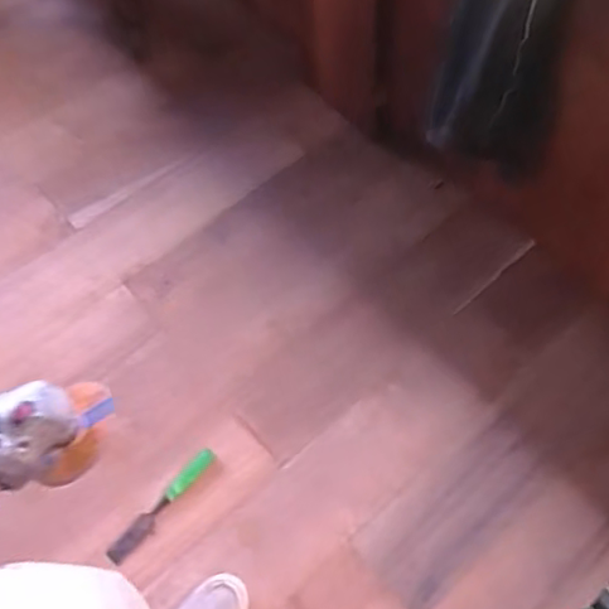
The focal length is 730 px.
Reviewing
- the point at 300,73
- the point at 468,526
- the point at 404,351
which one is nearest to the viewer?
the point at 468,526

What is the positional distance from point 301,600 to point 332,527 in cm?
12.2

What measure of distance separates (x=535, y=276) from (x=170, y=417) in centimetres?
76.7

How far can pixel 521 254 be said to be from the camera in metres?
1.485

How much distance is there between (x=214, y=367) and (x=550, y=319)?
0.663 metres

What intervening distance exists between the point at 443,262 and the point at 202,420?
0.578 meters

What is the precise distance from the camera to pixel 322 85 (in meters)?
1.756

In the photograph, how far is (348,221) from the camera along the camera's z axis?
1568 mm

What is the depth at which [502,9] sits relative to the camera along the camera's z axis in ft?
3.571

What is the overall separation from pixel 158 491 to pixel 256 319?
1.209 feet

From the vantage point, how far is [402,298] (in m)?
1.488

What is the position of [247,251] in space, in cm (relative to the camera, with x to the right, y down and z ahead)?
(-11.7, -11.3, 154.0)

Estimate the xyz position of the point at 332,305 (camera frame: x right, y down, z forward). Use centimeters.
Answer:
(5.9, 0.1, 149.0)

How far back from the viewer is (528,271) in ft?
4.820

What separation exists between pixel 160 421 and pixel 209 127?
697 mm

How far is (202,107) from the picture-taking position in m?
1.724

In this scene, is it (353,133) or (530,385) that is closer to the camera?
(530,385)

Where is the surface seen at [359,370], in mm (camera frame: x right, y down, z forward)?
(110, 125, 1425)

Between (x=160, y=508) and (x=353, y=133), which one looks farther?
(x=353, y=133)

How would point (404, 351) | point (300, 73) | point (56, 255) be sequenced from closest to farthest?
1. point (404, 351)
2. point (56, 255)
3. point (300, 73)

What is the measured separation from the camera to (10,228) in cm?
166.9

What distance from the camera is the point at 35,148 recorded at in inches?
67.98

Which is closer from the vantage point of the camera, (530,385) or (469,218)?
(530,385)
